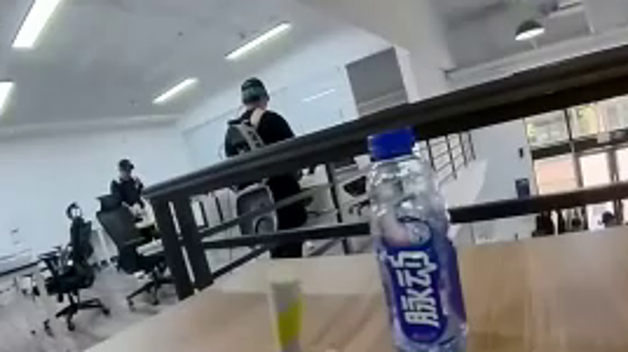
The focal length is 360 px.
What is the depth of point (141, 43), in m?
4.880
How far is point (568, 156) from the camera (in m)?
5.222
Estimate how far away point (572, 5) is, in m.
4.304
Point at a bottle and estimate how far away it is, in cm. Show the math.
Pixel: (415, 245)
Edges: (375, 253), (453, 238)
Size in the image = sqrt((453 - 375)**2 + (253 - 238)**2) = 79 px
True size ~ 6.6 cm
Distance from the camera = focal length * true size / size in the image = 360 * 6.6 / 79 = 30.1 cm
